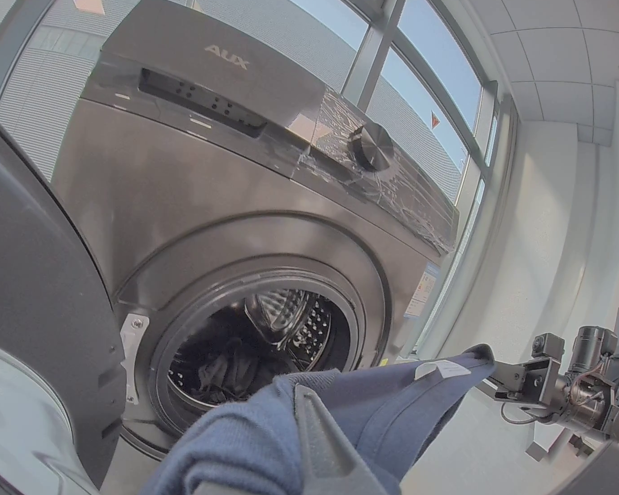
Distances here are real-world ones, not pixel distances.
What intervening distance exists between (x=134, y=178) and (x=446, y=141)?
2128mm

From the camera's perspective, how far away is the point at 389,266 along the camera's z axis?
351 millimetres

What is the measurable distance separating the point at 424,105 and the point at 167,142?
1.82 meters

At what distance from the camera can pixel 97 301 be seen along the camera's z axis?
0.373ft

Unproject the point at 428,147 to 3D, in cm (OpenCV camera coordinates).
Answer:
(87.4, -73.3, 155.9)

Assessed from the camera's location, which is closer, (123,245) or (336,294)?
(123,245)

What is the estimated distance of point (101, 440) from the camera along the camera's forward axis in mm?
122

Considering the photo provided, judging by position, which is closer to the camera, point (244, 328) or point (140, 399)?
point (140, 399)

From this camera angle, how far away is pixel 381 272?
35.2 cm

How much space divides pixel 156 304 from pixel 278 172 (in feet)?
0.60

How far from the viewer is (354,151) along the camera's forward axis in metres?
0.26

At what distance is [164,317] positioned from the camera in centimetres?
20.8

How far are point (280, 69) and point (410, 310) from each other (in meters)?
0.43

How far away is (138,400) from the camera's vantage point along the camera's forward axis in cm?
20.5

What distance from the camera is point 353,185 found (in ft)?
0.89

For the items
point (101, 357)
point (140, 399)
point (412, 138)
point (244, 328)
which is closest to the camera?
point (101, 357)

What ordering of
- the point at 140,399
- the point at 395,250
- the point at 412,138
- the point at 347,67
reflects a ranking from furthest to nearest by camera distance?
the point at 412,138
the point at 347,67
the point at 395,250
the point at 140,399

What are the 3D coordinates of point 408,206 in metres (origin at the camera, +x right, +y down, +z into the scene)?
(0.145, -0.061, 0.329)

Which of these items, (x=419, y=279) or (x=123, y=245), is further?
(x=419, y=279)

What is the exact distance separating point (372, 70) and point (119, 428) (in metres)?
1.46

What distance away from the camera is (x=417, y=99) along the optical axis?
138.0cm

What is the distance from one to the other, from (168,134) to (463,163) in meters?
2.40

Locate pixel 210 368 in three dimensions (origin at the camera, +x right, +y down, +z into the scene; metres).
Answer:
(-0.203, 0.251, 0.415)
